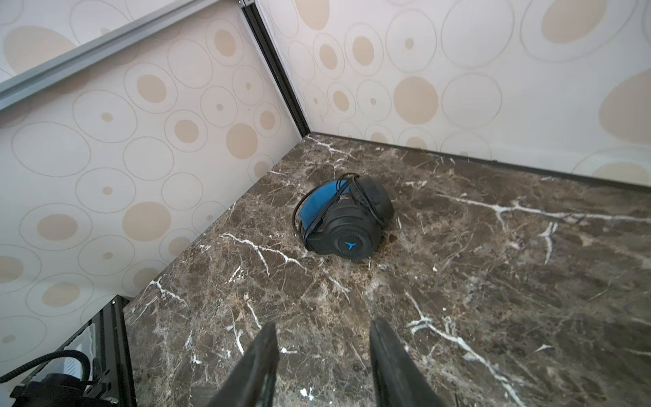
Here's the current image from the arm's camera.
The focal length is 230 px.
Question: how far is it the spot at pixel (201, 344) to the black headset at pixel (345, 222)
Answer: 0.343 metres

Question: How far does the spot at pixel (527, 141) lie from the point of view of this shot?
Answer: 0.417 metres

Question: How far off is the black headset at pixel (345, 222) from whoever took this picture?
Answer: 0.358 metres

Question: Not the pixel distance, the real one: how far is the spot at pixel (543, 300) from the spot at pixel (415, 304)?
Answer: 0.151 metres

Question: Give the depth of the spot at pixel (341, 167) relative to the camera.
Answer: 0.614 metres

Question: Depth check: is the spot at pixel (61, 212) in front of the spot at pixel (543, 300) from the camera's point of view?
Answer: no

